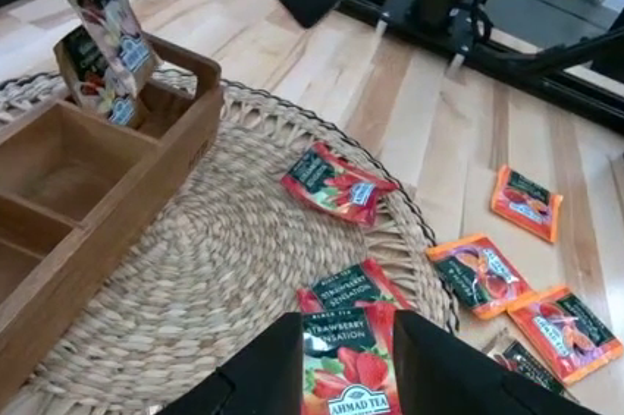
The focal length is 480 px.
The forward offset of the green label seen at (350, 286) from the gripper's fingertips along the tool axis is 185 millimeters.
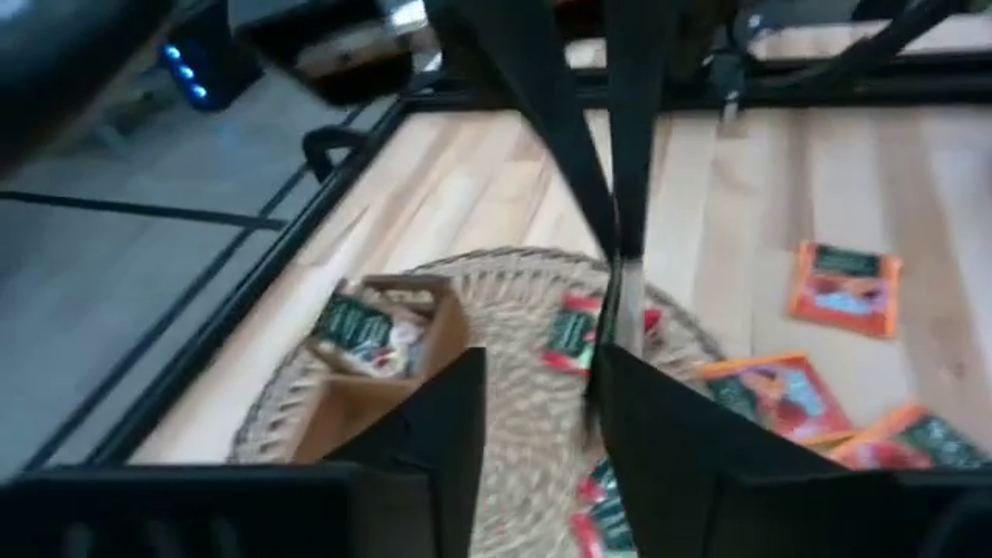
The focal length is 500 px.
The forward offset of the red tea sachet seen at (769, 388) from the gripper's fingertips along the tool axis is 183 millimeters.
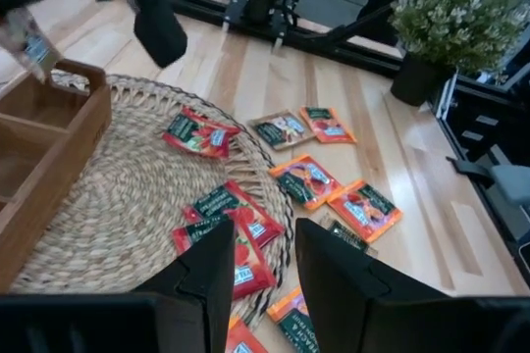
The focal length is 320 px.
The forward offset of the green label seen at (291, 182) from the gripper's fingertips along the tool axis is 238 millimeters.
